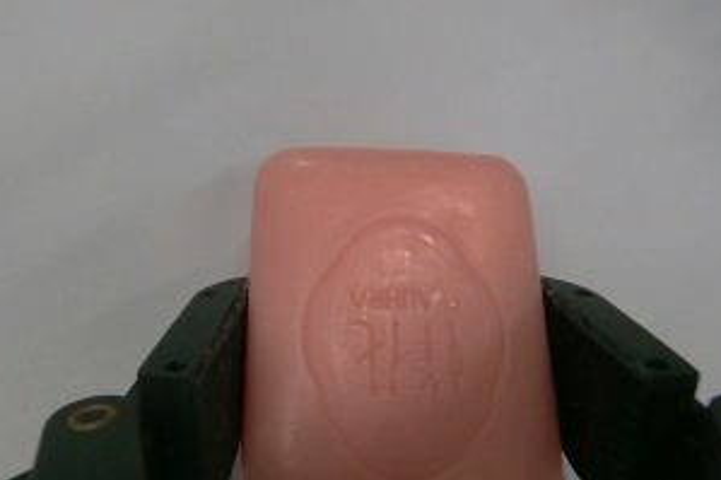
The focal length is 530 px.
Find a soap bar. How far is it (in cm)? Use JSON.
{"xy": [403, 449], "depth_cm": 7.7}
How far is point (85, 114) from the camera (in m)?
0.128
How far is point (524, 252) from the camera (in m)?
0.089
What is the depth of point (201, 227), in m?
0.121
